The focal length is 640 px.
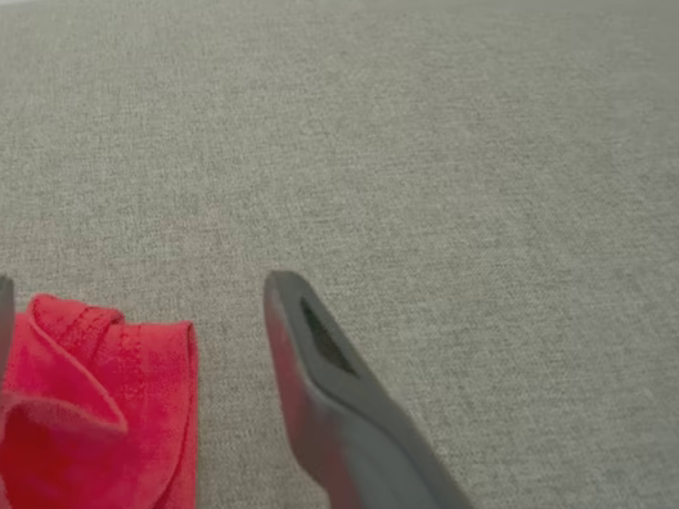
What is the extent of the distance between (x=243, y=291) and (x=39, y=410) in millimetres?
69

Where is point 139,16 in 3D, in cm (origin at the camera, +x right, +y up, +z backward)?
(-10.1, 12.4, -31.0)

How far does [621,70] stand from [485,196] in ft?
0.372

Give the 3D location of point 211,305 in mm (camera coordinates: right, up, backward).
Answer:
(-36, -14, -176)

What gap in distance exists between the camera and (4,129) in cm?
22.2

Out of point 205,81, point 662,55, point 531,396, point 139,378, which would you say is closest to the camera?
point 139,378

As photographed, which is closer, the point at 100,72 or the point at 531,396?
the point at 531,396

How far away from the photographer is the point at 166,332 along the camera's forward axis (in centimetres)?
16.2

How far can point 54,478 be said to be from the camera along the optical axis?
0.418 feet

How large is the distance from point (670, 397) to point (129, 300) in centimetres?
14.1

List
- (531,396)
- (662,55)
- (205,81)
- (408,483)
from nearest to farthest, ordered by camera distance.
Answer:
(408,483)
(531,396)
(205,81)
(662,55)

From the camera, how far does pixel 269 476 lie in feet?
0.481

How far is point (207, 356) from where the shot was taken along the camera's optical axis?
16.4 cm

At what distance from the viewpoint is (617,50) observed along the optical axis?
0.308 meters

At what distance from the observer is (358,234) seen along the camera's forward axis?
0.202m

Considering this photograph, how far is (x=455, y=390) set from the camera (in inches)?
6.69

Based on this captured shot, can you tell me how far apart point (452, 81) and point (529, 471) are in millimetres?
165

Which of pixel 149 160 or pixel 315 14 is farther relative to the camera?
pixel 315 14

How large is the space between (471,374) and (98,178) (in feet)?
0.438

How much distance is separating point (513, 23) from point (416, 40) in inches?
1.98

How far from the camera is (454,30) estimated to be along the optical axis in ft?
1.014

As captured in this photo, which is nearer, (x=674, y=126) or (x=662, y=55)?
(x=674, y=126)

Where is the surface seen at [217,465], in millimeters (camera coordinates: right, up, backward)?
(-28, -51, -147)
